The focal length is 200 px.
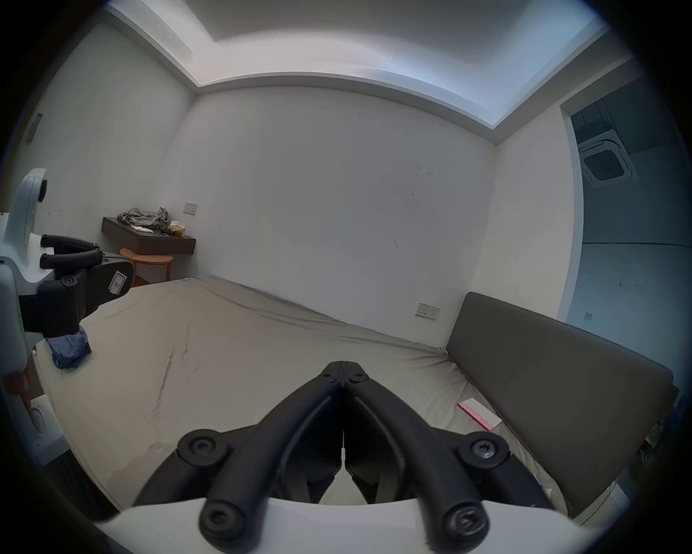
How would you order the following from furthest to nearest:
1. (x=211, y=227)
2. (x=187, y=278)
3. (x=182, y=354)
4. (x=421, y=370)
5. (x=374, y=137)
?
(x=211, y=227), (x=374, y=137), (x=187, y=278), (x=421, y=370), (x=182, y=354)

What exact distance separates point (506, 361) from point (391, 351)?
2.187ft

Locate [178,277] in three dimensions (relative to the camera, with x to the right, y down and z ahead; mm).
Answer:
(-1595, 5, 1527)

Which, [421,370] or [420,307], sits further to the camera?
[420,307]

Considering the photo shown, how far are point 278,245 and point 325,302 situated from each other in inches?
21.40

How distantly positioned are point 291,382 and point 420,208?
1347 millimetres

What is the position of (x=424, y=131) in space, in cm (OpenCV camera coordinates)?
(63.5, -118.0, 130.3)

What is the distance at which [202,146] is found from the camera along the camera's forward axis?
139.6cm

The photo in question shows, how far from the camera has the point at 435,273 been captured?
141.1cm

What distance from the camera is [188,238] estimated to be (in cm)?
138.4

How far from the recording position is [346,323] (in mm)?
1431

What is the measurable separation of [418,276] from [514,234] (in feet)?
2.444

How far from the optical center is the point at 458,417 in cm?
63.3

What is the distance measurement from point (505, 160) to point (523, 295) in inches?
44.75

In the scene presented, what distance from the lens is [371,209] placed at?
1.392 metres

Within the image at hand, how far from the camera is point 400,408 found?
0.065 metres

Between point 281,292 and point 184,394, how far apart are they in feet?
3.657

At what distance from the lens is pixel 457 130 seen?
50.44 inches

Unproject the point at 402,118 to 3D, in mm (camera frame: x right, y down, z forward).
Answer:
(458, -1295, 1301)

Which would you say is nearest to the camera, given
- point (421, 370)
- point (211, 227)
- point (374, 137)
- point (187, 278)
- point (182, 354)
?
point (182, 354)

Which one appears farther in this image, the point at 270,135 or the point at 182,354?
the point at 270,135

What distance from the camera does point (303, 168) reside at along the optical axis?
1387 mm

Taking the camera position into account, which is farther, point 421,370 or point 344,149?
point 344,149
